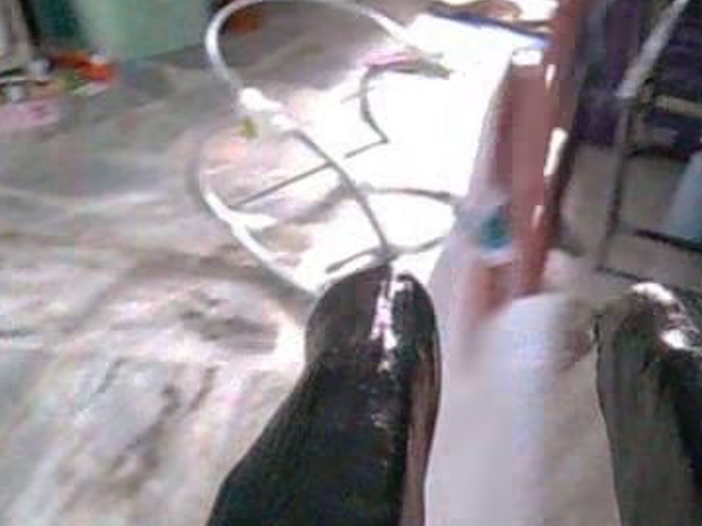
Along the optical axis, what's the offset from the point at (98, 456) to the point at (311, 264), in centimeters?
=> approx. 33.0 cm
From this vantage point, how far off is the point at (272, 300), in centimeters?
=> approx. 135.0 cm
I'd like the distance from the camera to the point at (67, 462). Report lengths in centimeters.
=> approx. 108.8 cm
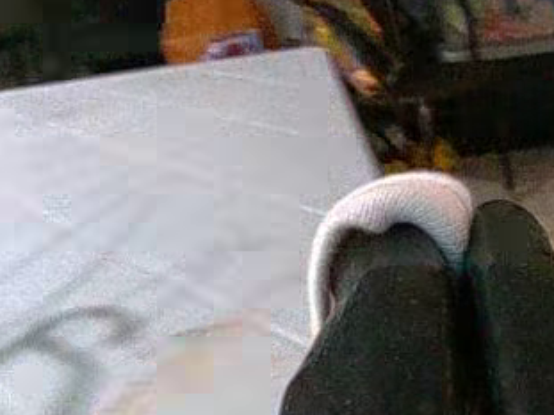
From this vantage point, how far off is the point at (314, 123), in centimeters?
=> approx. 68.7 cm
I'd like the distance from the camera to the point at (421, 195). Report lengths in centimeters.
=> approx. 8.4 cm
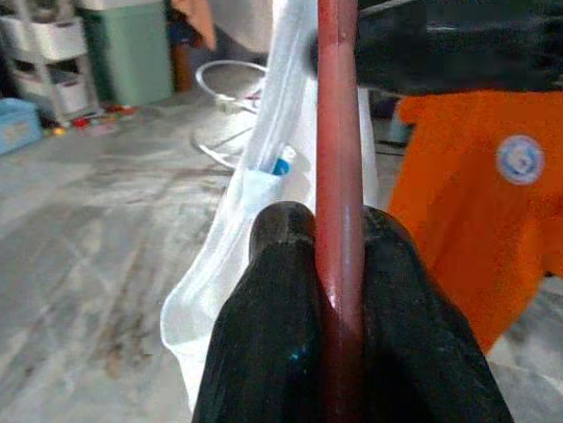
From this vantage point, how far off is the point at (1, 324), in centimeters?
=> approx. 107.8 cm
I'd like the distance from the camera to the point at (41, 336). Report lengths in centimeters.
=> approx. 104.7 cm
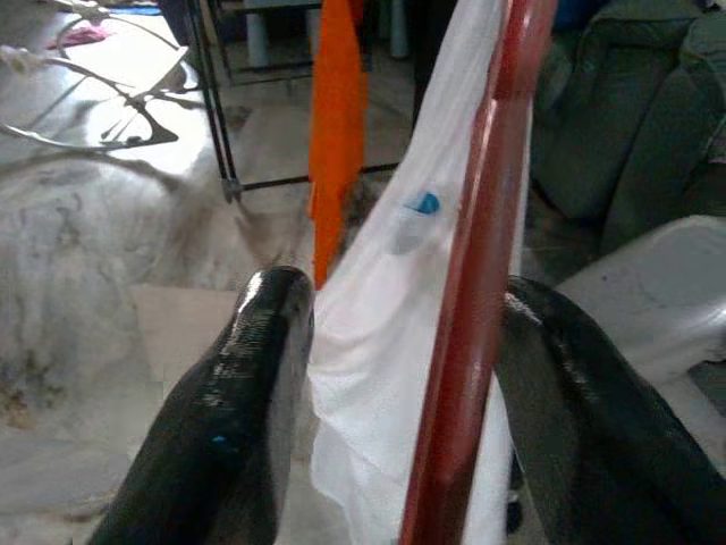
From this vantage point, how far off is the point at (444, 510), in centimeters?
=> approx. 6.7 cm
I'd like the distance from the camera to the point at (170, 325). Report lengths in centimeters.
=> approx. 99.9 cm
